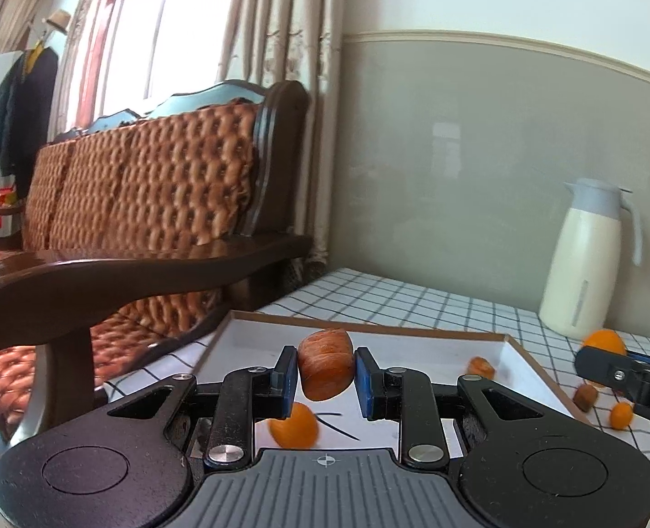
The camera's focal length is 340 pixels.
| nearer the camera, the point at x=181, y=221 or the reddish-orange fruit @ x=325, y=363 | the reddish-orange fruit @ x=325, y=363 |
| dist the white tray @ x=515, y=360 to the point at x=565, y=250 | 265 millimeters |
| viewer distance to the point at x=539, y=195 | 567 millimeters |
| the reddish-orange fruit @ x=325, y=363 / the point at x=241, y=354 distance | 245 millimeters |
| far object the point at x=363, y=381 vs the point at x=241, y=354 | the point at x=241, y=354 |
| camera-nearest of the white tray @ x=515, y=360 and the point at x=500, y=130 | the white tray @ x=515, y=360 |
